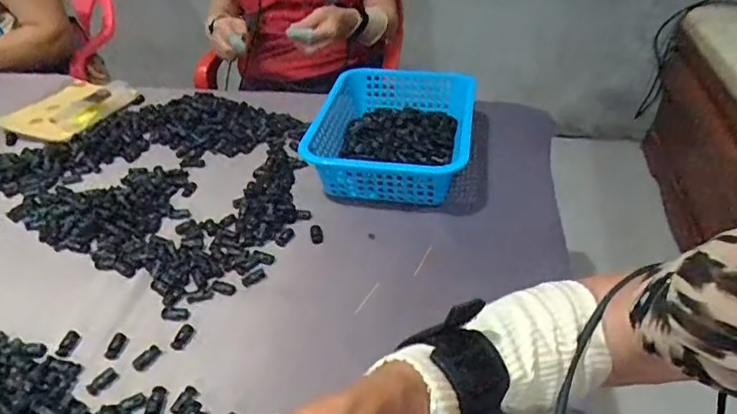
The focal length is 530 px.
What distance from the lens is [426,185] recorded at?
0.690 metres

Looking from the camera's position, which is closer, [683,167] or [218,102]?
[218,102]

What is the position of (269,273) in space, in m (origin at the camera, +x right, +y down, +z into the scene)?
(-0.116, 0.079, 0.628)

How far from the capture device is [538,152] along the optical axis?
1056 millimetres

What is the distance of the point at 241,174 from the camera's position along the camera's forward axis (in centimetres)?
78.2

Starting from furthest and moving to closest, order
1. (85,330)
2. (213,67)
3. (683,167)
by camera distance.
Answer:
(683,167)
(213,67)
(85,330)

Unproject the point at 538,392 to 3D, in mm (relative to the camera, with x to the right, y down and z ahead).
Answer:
(94, 103, 295)

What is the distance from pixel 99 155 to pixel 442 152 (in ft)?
1.777

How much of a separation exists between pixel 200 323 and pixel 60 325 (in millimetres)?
148

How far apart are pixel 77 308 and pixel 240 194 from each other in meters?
0.247

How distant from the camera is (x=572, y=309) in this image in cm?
31.4

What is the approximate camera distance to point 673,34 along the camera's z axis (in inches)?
61.59

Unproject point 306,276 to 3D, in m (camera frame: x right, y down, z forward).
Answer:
(-0.074, 0.082, 0.634)

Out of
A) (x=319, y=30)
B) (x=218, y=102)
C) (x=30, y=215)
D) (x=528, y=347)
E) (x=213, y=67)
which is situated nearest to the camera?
(x=528, y=347)

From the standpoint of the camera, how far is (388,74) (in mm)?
901

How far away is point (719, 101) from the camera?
119.1cm

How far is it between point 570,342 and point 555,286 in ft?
0.129

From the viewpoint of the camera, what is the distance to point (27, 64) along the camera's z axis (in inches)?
45.12

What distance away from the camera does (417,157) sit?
0.783 meters

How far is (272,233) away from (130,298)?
0.179 meters

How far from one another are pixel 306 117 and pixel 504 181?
415mm

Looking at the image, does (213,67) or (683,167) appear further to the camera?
(683,167)

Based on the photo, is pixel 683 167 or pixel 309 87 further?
pixel 683 167
